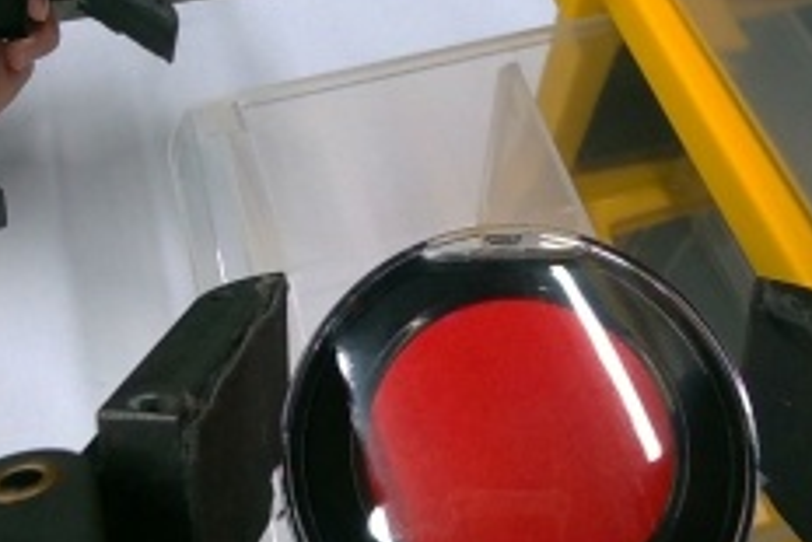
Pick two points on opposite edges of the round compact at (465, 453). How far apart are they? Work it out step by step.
True size ≈ 5.0 cm
Opposite edges: (284, 450), (753, 460)
Size in pixels = √((753 − 284)² + (460 − 450)²) = 469 px
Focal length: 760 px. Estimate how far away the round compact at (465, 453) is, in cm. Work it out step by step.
Distance = focal length × true size / size in pixels = 760 × 5.0 / 469 = 8.1 cm
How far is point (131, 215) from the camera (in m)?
0.374
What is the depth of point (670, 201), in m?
0.253
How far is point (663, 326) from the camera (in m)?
0.087
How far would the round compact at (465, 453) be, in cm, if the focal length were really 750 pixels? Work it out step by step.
Distance = focal length × true size / size in pixels = 750 × 5.0 / 469 = 8.0 cm
